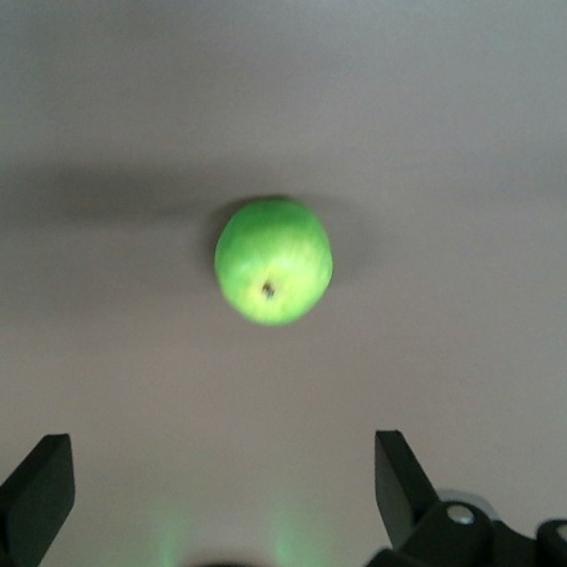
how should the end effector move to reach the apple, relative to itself right: 2.2 centimetres / up: 4.3 centimetres / forward: 16.3 centimetres
